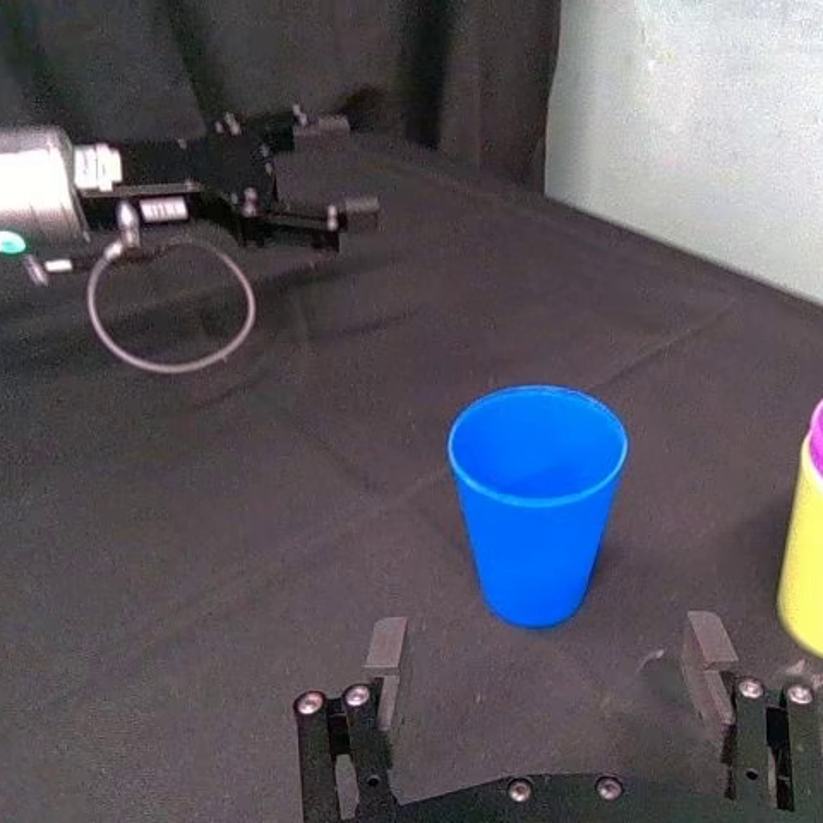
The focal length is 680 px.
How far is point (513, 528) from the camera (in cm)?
22.9
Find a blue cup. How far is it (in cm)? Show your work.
Location: (537, 453)
Edge pixels: (490, 606), (554, 388)
Apparent size = √((554 − 490)² + (606 − 388)²) = 227 px
True size ≈ 9.2 cm
Distance from the camera = focal length × true size / apparent size = 680 × 9.2 / 227 = 27.6 cm
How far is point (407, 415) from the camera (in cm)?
38.9
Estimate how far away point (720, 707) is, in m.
0.152
